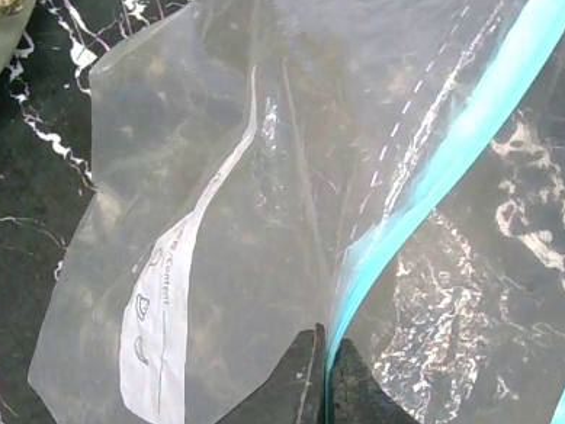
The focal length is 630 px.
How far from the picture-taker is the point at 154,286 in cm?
35.7

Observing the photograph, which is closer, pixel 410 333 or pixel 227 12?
pixel 410 333

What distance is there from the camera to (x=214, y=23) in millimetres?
415

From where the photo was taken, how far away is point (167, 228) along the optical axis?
37.0 centimetres

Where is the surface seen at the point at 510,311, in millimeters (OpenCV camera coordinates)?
(131, 57, 347)

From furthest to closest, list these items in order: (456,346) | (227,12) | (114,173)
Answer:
(227,12)
(114,173)
(456,346)

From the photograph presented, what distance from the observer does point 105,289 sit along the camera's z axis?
35.9 centimetres

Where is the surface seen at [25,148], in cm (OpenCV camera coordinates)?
(-15.2, -3.7, 39.2)

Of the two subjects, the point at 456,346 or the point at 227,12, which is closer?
the point at 456,346

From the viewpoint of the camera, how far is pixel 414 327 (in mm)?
346

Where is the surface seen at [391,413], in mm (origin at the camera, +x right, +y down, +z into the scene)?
(16, 30, 91)

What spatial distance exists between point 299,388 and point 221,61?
329 millimetres

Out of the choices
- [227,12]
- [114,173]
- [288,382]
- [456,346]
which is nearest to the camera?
[288,382]

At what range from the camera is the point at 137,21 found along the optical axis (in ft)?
1.383

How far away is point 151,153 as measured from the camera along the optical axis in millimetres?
385

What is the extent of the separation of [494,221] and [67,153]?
10.09 inches

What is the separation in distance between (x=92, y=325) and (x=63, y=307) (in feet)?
0.064

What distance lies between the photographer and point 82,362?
1.127ft

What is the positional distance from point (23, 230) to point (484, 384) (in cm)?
27.6

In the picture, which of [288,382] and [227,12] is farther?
[227,12]

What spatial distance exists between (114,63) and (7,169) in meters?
0.091

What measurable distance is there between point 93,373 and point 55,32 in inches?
8.66

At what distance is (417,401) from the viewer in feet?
1.091
